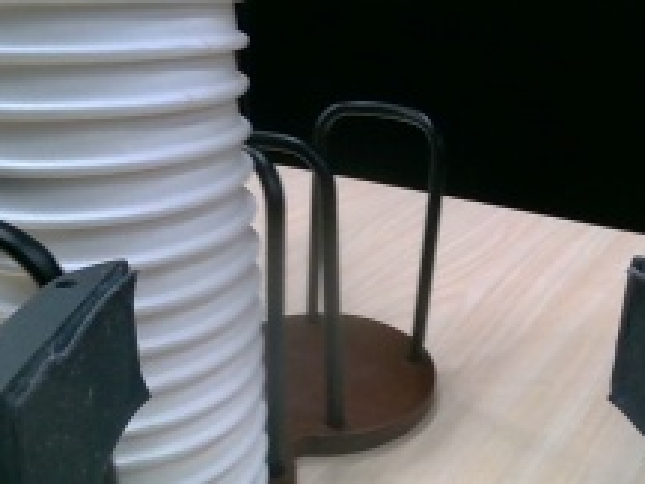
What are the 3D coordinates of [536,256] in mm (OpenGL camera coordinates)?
(154, -11, -466)

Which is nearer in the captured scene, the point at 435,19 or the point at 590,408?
the point at 590,408

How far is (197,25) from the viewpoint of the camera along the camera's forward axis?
156mm

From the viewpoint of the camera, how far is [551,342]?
352 mm

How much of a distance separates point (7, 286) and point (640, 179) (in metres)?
0.964

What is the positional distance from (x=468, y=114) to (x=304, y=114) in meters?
0.454

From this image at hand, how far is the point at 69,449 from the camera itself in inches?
3.05

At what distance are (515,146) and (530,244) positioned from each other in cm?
64.4

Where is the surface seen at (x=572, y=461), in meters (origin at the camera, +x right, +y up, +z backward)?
(0.102, -0.090, -0.262)

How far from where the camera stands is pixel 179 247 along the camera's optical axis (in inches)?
6.50

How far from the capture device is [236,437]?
201 mm

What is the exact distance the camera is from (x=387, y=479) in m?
0.251

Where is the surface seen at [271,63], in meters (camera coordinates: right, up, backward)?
(-0.120, 0.422, -1.535)

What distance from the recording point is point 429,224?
0.290 metres

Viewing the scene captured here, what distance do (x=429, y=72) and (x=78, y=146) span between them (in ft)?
3.635

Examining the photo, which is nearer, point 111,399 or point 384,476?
point 111,399

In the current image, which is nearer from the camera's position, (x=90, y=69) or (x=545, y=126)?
(x=90, y=69)

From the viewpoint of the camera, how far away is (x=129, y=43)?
0.473ft

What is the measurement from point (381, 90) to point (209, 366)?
1.163m

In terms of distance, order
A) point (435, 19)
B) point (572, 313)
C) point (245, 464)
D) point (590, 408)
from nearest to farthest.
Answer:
point (245, 464) → point (590, 408) → point (572, 313) → point (435, 19)

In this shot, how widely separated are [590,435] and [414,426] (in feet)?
0.249

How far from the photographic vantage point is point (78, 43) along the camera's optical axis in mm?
140

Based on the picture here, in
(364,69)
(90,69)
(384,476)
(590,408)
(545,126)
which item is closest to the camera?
(90,69)
